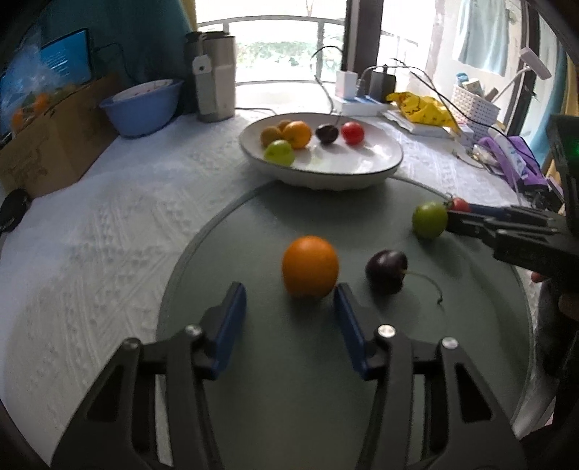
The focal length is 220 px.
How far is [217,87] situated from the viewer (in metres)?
0.28

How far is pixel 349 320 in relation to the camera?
89 millimetres

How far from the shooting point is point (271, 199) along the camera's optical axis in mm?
190

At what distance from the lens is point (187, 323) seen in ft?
0.38

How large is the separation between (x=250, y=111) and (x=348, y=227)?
0.32 m

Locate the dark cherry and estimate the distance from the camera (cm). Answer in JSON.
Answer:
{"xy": [386, 271], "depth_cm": 11.8}

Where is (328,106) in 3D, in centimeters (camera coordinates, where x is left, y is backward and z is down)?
(-8.2, -38.8, -25.5)

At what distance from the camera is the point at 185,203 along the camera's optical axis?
0.19 m

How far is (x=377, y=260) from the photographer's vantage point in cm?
12.5

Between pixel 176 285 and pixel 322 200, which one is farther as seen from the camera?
pixel 322 200

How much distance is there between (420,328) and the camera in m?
0.11

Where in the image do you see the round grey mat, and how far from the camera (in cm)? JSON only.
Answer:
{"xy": [318, 380], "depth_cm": 9.7}

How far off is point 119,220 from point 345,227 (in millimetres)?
209

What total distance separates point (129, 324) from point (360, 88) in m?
0.50

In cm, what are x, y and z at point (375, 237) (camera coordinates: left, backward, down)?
(-6.8, -16.2, 0.3)

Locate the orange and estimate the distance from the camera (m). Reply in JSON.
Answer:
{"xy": [310, 266], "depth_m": 0.111}

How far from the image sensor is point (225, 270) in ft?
0.47

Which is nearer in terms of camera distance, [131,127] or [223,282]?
[223,282]

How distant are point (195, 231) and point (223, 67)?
0.893 feet

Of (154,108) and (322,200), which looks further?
(154,108)
